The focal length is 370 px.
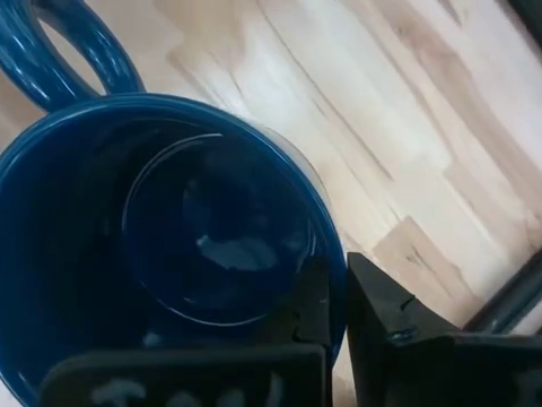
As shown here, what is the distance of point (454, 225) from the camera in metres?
0.298

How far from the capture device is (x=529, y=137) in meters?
0.301

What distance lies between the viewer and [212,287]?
15.8 centimetres

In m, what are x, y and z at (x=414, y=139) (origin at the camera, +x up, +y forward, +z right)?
(0.052, 0.291, 0.117)

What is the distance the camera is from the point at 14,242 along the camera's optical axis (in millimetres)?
114

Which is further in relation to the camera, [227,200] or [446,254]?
[446,254]

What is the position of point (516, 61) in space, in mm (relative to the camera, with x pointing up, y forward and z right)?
(120, 296, 208)

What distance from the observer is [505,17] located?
11.56 inches

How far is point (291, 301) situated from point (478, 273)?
11.36 inches

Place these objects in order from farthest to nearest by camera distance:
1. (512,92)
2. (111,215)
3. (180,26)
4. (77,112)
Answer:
1. (512,92)
2. (180,26)
3. (111,215)
4. (77,112)

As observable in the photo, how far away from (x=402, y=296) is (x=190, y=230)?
10.3 cm

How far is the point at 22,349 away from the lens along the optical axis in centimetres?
11.1

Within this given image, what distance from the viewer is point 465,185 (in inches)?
11.71

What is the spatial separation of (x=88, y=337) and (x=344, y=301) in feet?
0.310

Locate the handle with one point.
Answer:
(54, 57)

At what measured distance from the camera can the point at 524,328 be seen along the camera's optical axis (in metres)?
0.305

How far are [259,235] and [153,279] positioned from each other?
0.049 m

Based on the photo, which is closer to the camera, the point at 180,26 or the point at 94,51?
the point at 94,51
